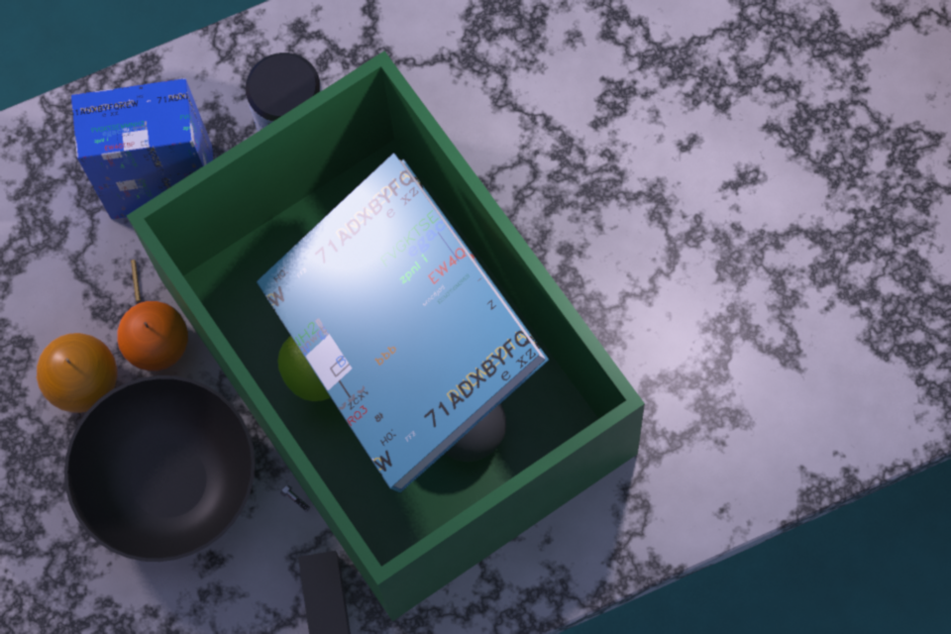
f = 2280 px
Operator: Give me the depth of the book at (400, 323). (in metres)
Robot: Close to 1.88 m.
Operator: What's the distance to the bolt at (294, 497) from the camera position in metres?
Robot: Estimated at 2.00 m.
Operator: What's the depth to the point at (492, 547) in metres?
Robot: 1.96 m from the camera.
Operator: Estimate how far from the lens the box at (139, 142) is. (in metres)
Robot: Around 1.94 m.
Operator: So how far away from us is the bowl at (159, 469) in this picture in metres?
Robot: Around 2.01 m.
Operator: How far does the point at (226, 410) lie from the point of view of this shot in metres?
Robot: Roughly 1.99 m.
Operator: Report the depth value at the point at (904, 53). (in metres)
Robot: It's roughly 2.11 m from the lens.
